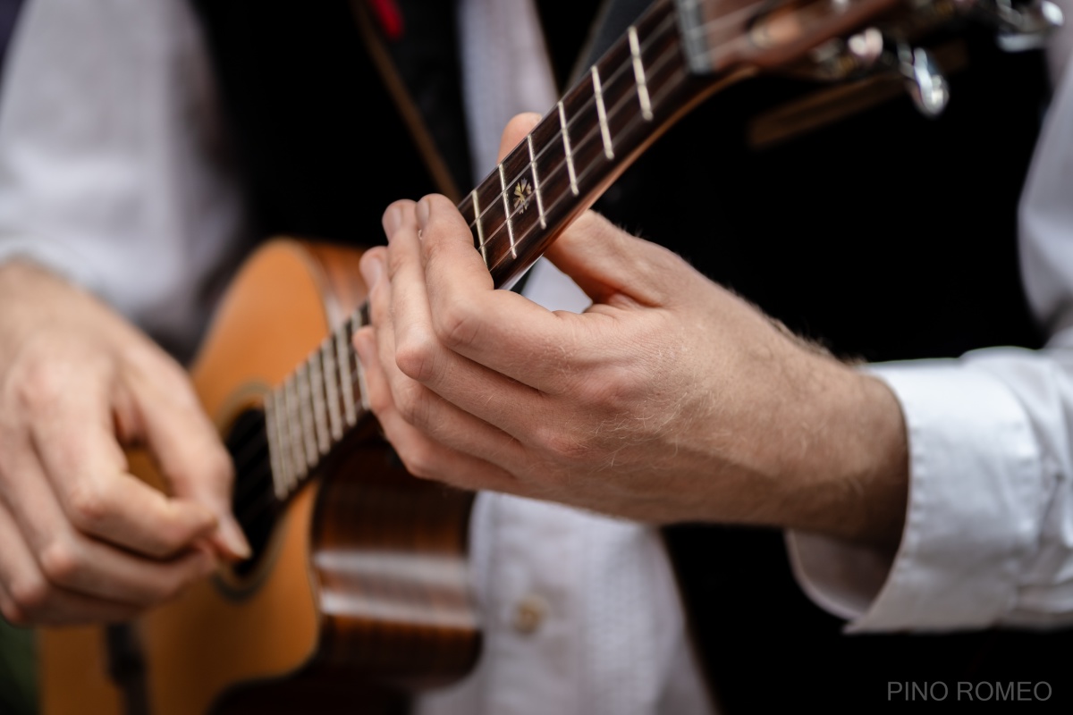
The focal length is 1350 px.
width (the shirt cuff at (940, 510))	11 centimeters
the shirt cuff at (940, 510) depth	62 centimeters
